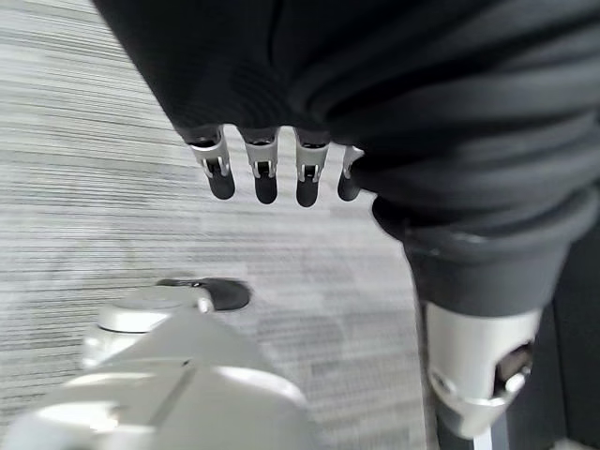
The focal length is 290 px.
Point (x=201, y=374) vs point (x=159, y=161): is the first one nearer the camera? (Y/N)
Y
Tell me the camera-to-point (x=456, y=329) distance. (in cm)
Somewhere near 7.1cm.
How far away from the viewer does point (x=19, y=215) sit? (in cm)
51.3cm or so.
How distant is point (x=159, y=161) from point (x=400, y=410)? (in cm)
About 80.1cm apart.
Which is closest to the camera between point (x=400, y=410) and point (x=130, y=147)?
Point (x=130, y=147), I think.
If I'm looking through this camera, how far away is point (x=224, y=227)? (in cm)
I'd say 63.5cm.
